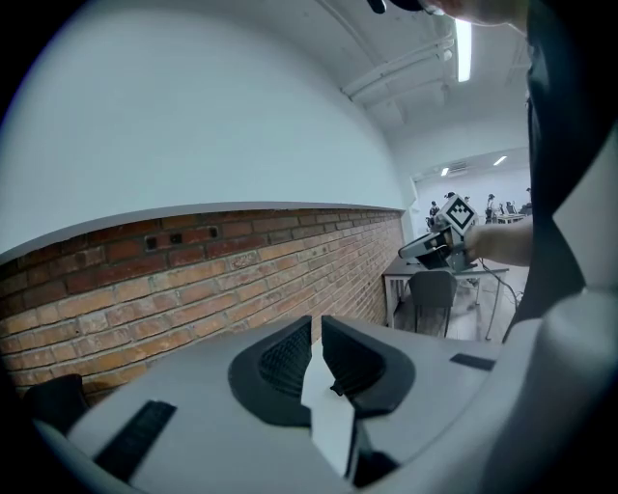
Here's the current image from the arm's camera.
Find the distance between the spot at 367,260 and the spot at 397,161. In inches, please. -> 94.8
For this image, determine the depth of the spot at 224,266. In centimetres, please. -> 45.1
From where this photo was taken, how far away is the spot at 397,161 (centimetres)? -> 235.2
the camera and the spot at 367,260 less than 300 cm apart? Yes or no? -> Yes.
